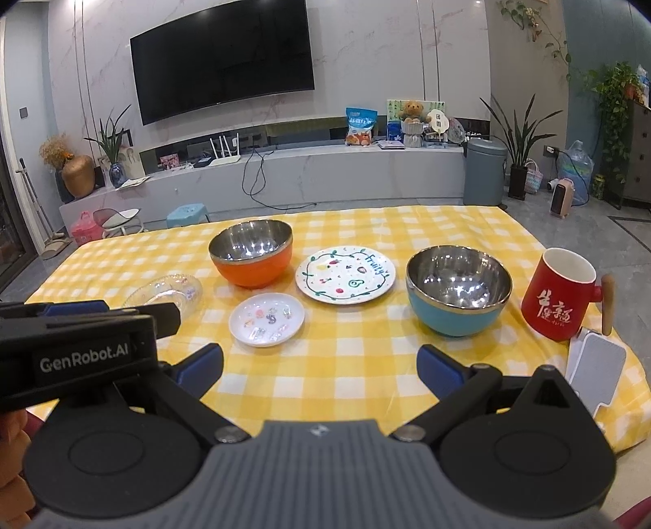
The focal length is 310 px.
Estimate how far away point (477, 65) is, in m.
1.430
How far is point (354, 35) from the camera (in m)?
1.417
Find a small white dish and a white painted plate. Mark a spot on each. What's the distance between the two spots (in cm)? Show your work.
Small white dish: at (267, 318), depth ≈ 38.5 cm
White painted plate: at (346, 275), depth ≈ 44.6 cm
Offset across the image ≈ 11.9 cm
Depth offset = 44.6 - 38.5 = 6.1 cm
Total distance = sqrt(offset across the image^2 + depth offset^2) = sqrt(11.9^2 + 6.1^2) = 13.4 cm
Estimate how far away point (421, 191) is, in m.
1.715
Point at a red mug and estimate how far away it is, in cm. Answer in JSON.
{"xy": [560, 295], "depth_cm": 26.6}
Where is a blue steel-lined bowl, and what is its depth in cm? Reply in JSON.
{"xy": [459, 289], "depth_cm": 34.1}
